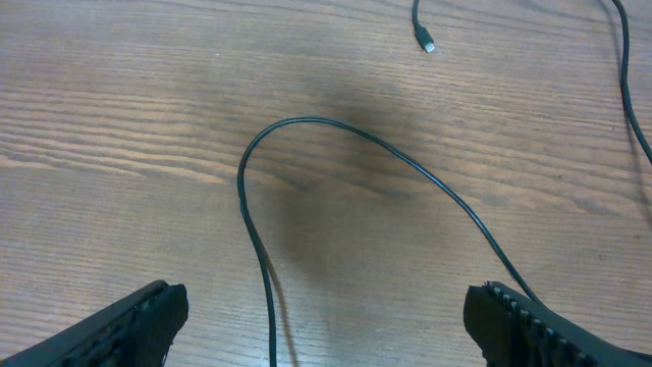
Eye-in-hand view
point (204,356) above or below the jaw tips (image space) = below
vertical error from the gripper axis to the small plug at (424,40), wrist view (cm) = up: 5.6
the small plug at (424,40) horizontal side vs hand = right
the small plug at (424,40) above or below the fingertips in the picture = above
